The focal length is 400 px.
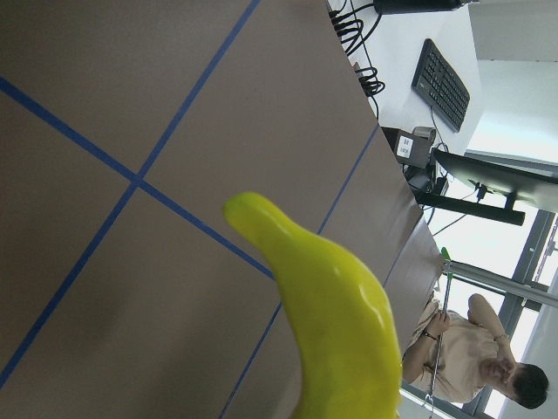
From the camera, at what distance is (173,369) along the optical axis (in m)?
0.61

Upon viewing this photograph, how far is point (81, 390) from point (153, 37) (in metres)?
0.43

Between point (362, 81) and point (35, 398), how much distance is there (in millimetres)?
804

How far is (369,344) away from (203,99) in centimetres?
45.0

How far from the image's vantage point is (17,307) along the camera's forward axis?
42.0 cm

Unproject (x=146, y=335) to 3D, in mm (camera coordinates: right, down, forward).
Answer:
(-181, 170, 553)

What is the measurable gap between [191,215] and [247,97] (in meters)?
0.19

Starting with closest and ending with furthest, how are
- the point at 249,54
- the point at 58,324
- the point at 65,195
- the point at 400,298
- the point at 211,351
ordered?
the point at 65,195
the point at 58,324
the point at 249,54
the point at 211,351
the point at 400,298

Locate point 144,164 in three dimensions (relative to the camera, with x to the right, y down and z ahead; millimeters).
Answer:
(-162, -56, 486)

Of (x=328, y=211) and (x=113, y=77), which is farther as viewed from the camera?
(x=328, y=211)

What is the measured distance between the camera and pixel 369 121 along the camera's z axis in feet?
2.75

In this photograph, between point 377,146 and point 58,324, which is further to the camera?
point 377,146

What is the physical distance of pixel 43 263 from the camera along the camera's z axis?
1.404 feet

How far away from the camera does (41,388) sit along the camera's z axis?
46.0 centimetres

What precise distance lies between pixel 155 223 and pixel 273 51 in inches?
11.80

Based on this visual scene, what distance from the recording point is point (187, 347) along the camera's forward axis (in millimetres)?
617

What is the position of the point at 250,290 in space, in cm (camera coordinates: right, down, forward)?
(-4.9, 13.6, 69.3)

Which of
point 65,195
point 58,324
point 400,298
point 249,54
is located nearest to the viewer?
point 65,195

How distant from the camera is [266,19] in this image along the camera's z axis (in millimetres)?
568

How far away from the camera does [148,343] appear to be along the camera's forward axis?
559mm

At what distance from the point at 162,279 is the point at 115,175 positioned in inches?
6.36

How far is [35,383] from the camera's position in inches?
17.84
